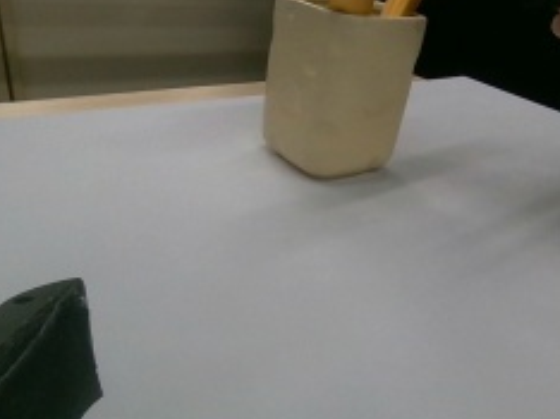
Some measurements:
1. Camera-to-cream square cup near column 343, row 56 range?
roughly 0.313 m
2. Is the cream square cup near column 343, row 56 more than 0.076 m wide, edge to edge? (yes/no)
yes
